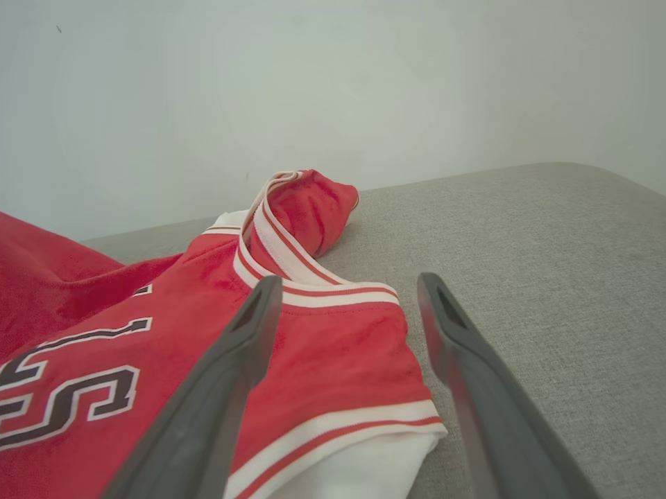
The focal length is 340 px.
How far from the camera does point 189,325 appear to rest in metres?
0.191

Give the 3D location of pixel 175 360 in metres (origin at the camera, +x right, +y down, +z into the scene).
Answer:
(-0.079, 0.057, 0.174)

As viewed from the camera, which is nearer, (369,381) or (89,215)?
(369,381)

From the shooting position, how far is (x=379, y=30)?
490 millimetres

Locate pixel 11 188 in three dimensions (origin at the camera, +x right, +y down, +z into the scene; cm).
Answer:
(-53.4, -10.2, 59.8)

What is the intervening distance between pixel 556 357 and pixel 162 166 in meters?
0.601

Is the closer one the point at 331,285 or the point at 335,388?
the point at 335,388

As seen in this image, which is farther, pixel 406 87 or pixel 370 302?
pixel 406 87

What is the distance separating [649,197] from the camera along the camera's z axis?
30.9cm

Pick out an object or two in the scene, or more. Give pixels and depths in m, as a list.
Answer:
- red shoulder (326, 347): 0.171 m

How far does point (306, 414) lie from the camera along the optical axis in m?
0.139

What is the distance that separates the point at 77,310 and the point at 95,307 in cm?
1.0

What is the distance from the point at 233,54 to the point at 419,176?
332 millimetres

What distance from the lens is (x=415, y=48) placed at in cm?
49.9

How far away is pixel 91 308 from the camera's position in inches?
9.21

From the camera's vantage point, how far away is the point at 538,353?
6.69 inches

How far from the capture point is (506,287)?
21.7 centimetres

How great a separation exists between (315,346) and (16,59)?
639mm
